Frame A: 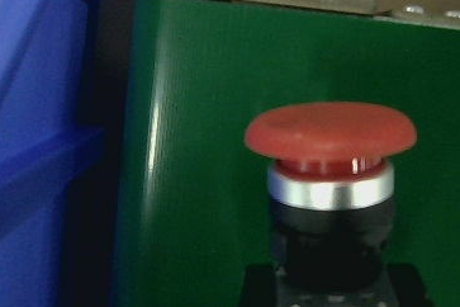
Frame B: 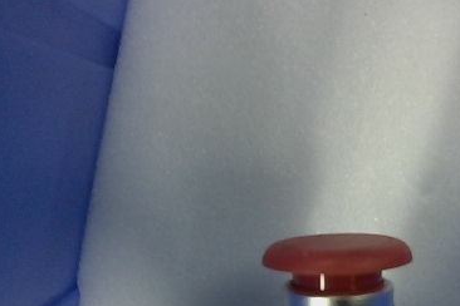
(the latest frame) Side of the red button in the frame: right.
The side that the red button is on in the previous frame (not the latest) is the right.
